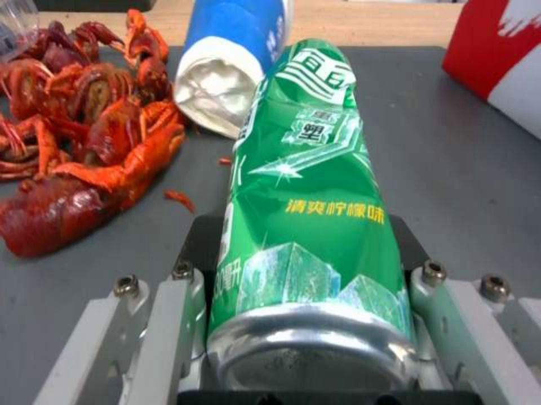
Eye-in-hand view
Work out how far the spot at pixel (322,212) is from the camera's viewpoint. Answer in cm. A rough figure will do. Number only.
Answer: 9
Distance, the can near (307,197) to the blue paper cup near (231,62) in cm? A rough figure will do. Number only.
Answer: 11
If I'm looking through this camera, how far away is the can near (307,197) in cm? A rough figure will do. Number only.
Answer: 9
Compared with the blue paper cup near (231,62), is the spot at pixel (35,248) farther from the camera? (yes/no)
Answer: No
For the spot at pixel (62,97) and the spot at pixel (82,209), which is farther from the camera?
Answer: spot at pixel (62,97)
